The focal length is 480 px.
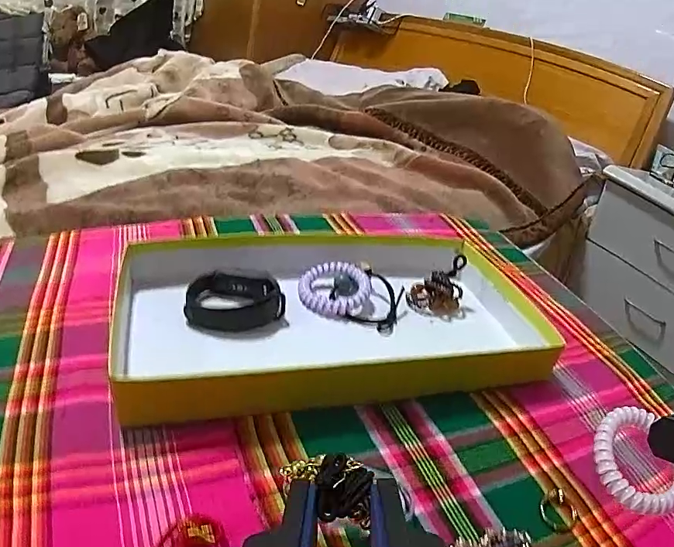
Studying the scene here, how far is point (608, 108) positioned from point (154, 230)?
1261mm

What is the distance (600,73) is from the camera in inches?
45.37

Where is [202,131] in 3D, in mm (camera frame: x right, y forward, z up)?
(-287, 976, 318)

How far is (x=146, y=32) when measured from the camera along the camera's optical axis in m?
2.121

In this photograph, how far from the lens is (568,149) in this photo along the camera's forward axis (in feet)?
2.935

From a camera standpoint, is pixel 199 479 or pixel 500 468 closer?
pixel 199 479

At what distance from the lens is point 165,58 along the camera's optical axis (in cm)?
132.3

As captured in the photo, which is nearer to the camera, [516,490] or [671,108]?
[516,490]

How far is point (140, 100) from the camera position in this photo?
1164 millimetres

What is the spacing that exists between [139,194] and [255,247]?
0.366 m

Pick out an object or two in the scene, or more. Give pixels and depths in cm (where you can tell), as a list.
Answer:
- black-and-gold chain [335,487]
- lilac coil [331,293]: 34.6 cm
- black band [235,301]
- tray [328,398]: 24.8 cm
- small ring [554,511]

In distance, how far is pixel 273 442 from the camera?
22.5 centimetres

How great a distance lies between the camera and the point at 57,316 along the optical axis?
0.289m

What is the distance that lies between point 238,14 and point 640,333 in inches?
78.38

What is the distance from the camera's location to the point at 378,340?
313mm

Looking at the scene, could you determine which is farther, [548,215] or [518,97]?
[518,97]

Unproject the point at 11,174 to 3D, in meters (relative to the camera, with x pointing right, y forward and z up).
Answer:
(-0.531, 0.645, 0.192)

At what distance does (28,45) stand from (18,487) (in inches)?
97.08
